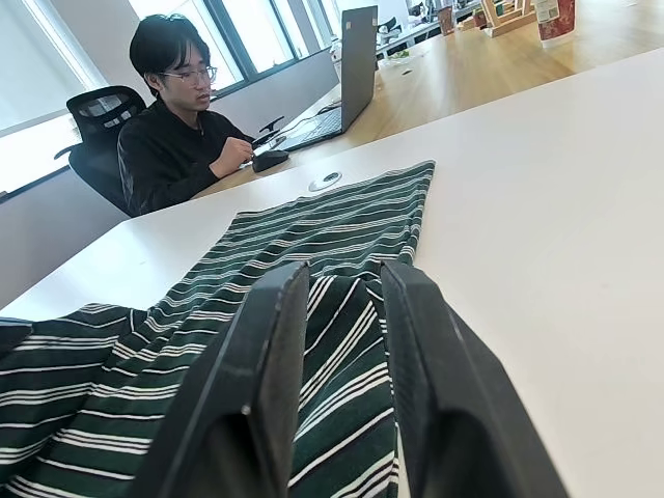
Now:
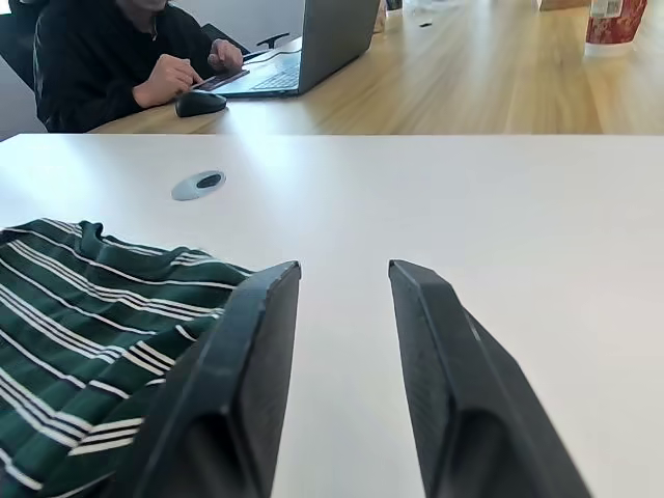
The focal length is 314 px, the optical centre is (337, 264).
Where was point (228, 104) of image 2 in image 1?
[290, 155]
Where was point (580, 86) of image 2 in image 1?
[552, 63]
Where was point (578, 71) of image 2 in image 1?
[546, 56]
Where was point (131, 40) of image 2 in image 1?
[188, 137]
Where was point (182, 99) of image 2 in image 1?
[256, 159]
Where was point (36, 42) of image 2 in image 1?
[120, 151]
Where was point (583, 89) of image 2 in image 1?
[555, 63]
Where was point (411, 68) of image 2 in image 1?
[420, 93]
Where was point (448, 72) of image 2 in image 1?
[451, 85]
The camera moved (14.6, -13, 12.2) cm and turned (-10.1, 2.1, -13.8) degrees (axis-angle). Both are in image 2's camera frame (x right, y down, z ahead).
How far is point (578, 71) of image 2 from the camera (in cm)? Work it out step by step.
Match in image 1: (546, 56)
Lens distortion: small
With the camera's turn undone = (546, 56) rotated by (10.1, -2.1, 13.8) degrees = (610, 38)
Parallax in y = 38 - 71 = -33 px
Pixels from centre = 38 - 264 = -226 px
Depth = (focal length * move down - pixels from centre * move ahead) / parallax = (314 * (-13) - (-226) * 12.2) / (-33) = (-4082 - (-2757.2)) / (-33) = -1324.8 / (-33) = 40.1 cm
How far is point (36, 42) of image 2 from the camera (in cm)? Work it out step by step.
Match in image 1: (120, 151)
Lens distortion: too large to triangulate
Depth ~ 74.0 cm
